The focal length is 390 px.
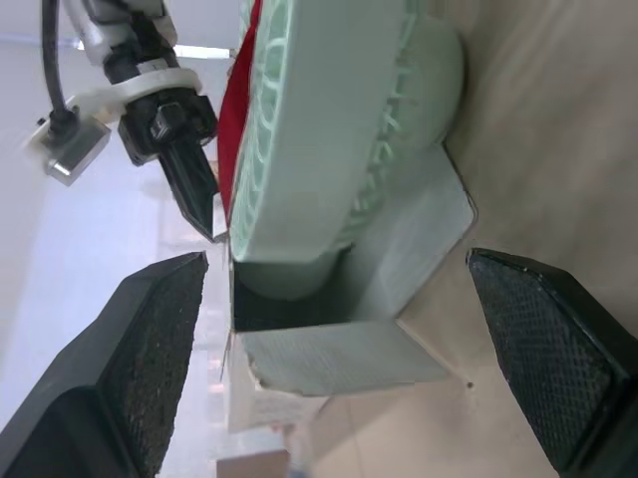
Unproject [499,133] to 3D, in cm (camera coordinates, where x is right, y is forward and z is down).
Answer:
(6.1, 13.2, -3.7)

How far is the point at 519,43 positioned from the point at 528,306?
0.302 ft

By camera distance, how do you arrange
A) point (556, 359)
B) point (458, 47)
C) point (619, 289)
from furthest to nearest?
1. point (458, 47)
2. point (619, 289)
3. point (556, 359)

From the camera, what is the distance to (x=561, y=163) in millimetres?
109

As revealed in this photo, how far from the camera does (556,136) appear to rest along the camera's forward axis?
11.0 centimetres

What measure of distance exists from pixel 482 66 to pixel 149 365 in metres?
0.142

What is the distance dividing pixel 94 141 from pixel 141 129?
3.0 centimetres

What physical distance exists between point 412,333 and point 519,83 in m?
0.117

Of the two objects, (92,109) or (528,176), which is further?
(92,109)

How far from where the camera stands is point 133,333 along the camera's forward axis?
6.1cm

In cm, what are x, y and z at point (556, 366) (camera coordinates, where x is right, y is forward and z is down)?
(4.2, 6.8, 2.2)

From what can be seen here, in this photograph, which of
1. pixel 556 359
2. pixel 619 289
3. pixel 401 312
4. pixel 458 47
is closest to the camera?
pixel 556 359

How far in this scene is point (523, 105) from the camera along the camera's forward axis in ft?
0.401

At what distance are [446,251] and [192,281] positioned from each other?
0.334ft

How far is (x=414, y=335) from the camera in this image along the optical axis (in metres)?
0.187

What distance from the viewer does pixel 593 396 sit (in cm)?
6.0

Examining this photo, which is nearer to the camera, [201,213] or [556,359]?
[556,359]

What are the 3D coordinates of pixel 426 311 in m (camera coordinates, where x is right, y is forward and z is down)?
(0.048, 0.176, 0.031)

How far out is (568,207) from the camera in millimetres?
106

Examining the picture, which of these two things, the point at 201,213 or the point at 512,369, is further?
the point at 201,213

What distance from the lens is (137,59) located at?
0.247 m

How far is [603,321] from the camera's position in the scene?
65 millimetres

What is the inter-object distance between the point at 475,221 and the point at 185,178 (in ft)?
0.620
